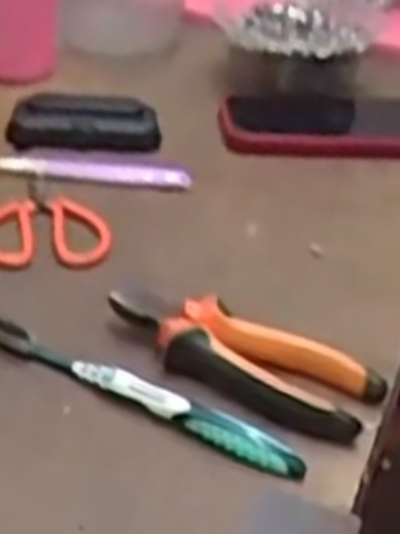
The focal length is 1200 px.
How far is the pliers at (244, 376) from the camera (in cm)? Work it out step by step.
Opposite edges: (114, 289), (372, 403)
Actual size across the view: about 14.9 cm
Apparent size = sqrt((372 - 114)^2 + (403 - 289)^2) = 282 px
Distance from the camera = focal length * actual size / apparent size = 1200 * 14.9 / 282 = 63.4 cm
